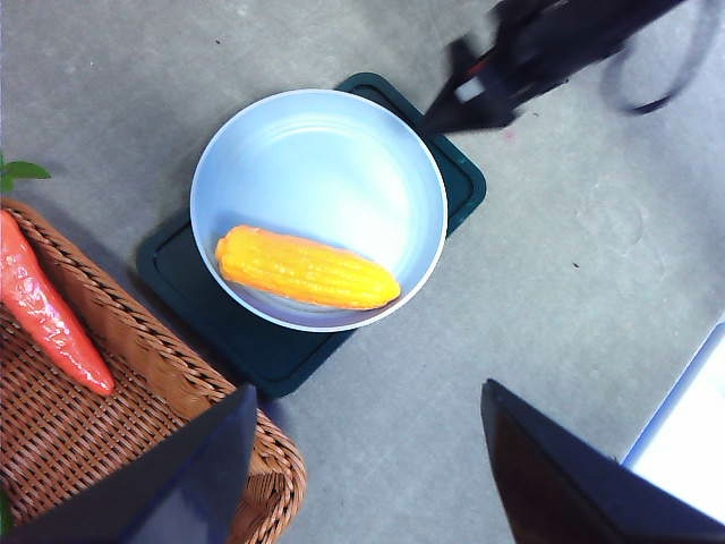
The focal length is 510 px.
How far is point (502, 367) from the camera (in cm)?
42.7
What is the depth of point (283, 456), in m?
0.326
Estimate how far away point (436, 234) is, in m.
0.421
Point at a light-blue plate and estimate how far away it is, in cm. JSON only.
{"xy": [329, 158], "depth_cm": 44.9}
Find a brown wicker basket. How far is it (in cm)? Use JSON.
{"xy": [79, 442], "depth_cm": 35.5}
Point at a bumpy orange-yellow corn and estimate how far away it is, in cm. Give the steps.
Location: (307, 268)
Edges: (217, 246), (397, 296)
Apparent size = sqrt((397 - 217)^2 + (296 - 246)^2) = 187 px
Actual size: about 14.1 cm
Depth = focal length * actual size / apparent size = 510 * 14.1 / 187 = 38.5 cm
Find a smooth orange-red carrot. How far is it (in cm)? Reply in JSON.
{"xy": [44, 317], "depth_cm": 33.7}
